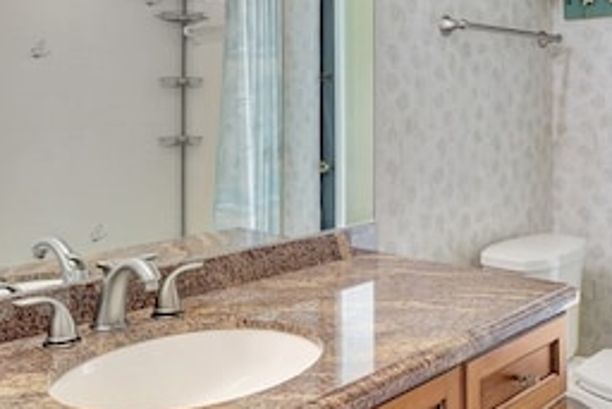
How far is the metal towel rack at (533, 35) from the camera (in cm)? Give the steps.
Endpoints: (437, 24), (562, 42)
True size ≈ 38.6 cm
Size in pixels = √((562 − 437)² + (42 − 24)²) = 126 px
Focal length ≈ 770 px
Distance from the camera = focal length × true size / size in pixels = 770 × 38.6 / 126 = 235.9 cm
